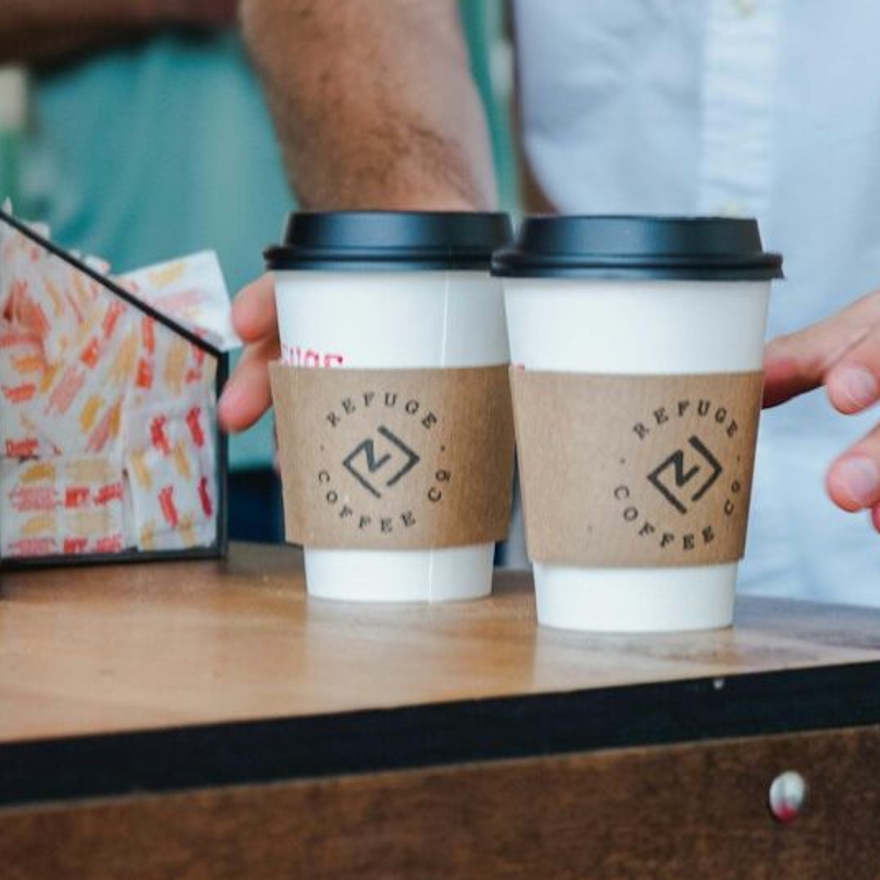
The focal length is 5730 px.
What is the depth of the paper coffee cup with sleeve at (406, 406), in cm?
183.6
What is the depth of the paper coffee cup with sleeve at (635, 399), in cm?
175.7
